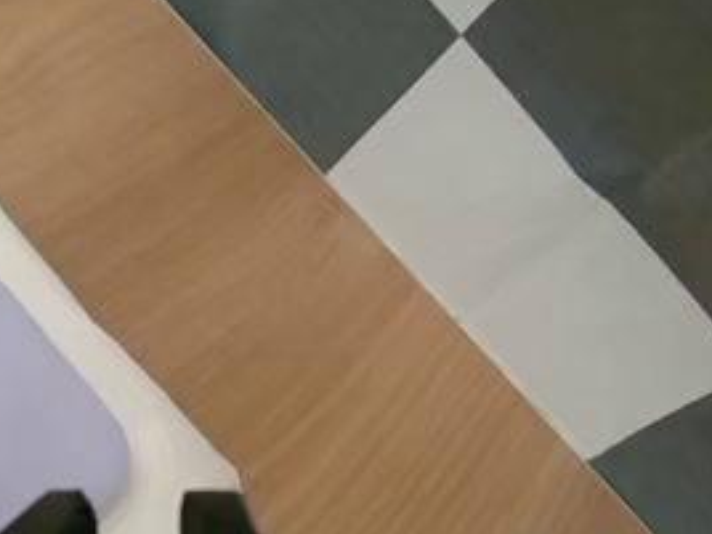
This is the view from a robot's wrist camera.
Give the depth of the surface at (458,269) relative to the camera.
Looks like 41.9 centimetres.
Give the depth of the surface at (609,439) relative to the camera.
Looks like 42.0 centimetres.
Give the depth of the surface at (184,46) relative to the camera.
Looks like 42.2 centimetres.
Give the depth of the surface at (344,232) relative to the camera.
Looks like 41.9 centimetres.
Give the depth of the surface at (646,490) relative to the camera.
Looks like 42.2 centimetres.
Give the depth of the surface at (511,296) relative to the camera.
Looks like 41.3 centimetres.
